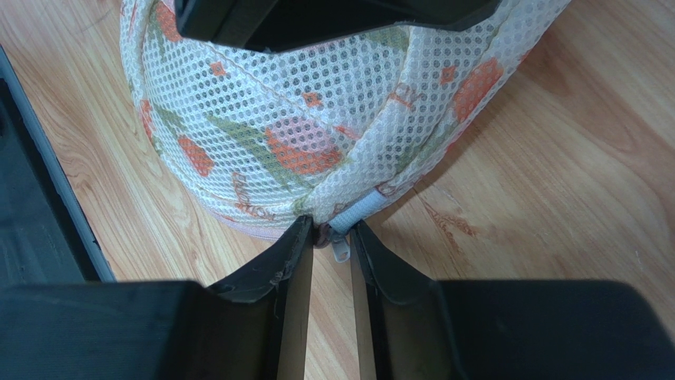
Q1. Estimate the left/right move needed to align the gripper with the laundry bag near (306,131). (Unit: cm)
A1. Approximately 0.9 centimetres to the left.

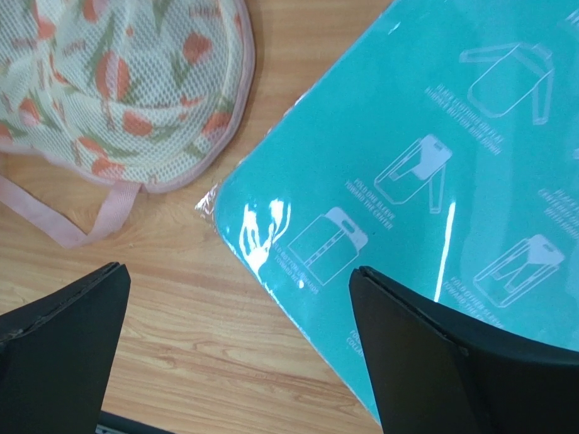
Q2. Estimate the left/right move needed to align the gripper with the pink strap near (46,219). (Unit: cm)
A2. Approximately 17.0 centimetres to the left.

